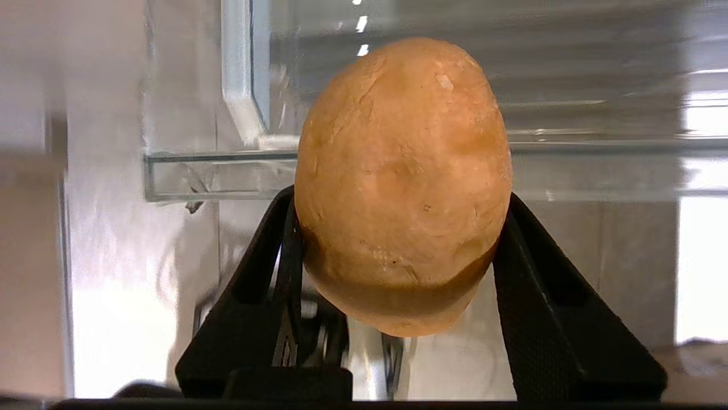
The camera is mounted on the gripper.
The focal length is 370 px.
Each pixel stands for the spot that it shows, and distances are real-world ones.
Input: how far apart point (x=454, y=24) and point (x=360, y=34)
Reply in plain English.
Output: The distance from point (x=454, y=24) to point (x=360, y=34) is 3.7 inches.
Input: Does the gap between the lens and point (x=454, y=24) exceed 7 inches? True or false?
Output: True.
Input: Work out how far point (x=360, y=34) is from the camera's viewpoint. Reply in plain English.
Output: Point (x=360, y=34) appears at a camera distance of 14.6 inches.
